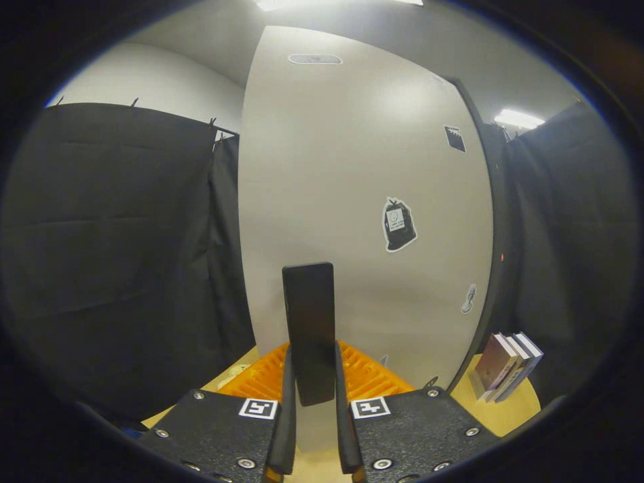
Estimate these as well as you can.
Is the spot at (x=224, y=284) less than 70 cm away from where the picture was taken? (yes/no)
No

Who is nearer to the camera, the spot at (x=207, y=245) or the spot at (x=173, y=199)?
spot at (x=173, y=199)

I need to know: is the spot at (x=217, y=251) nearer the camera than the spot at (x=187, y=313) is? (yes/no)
No

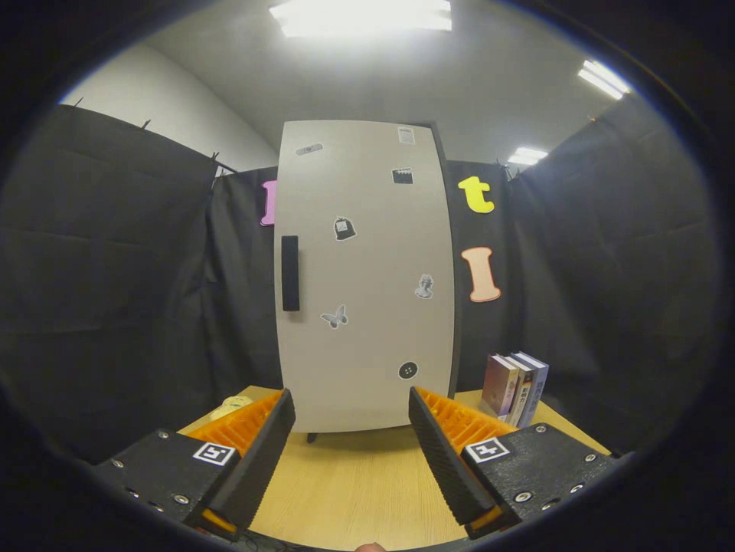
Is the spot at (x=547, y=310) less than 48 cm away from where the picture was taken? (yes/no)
No

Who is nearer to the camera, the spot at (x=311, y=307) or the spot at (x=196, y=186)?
spot at (x=311, y=307)

